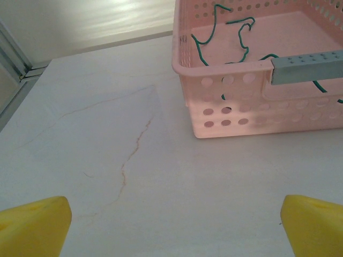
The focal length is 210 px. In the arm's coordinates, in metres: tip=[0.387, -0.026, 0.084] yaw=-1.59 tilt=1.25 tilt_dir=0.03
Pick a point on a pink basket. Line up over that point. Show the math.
Pink basket: at (257, 114)
Where the gripper would land: (191, 253)
Gap right in the image ~ 0.064 m
Gap up in the image ~ 0.089 m
Image right, in the arm's axes = (cos(yaw), sin(yaw)) = (cos(-1.59), sin(-1.59)) = (-0.019, -1.000)
Image up, in the arm's axes = (-sin(yaw), cos(yaw)) = (1.000, -0.019)
Move = gap right * image right + gap up * image up = 0.064 * (-0.019, -1.000) + 0.089 * (1.000, -0.019) = (0.088, -0.066) m
Goal = tip + move = (0.387, -0.026) + (0.088, -0.066) = (0.475, -0.092) m
Distance to move = sqrt(0.088**2 + (-0.066)**2) = 0.110 m
Lined up already (within 0.02 m)? 0.110 >= 0.02, so no
